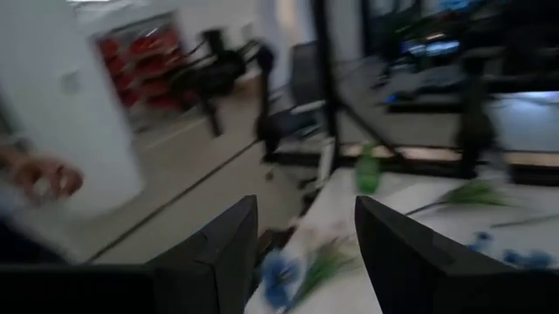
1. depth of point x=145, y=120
453.8 centimeters
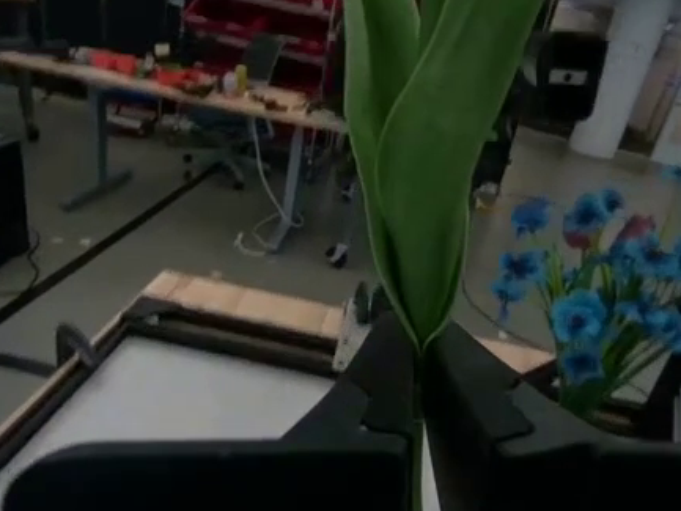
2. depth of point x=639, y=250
36.0 centimeters
